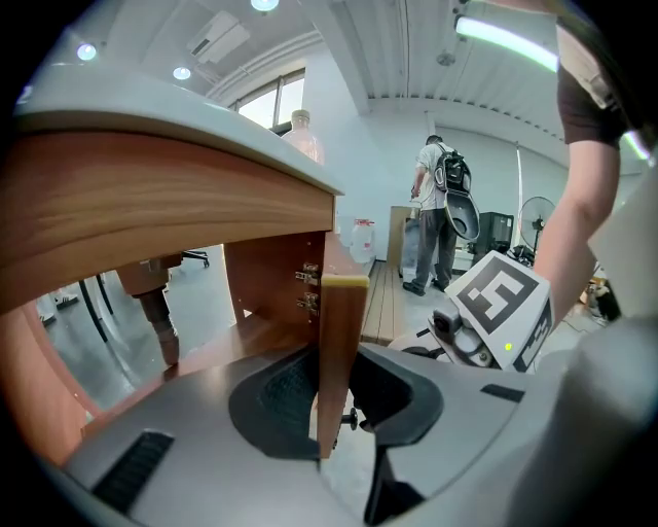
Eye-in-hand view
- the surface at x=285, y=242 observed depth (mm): 349
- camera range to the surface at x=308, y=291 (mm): 354
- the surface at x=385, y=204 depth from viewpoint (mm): 2373
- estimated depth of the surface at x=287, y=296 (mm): 387
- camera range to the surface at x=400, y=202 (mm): 2285
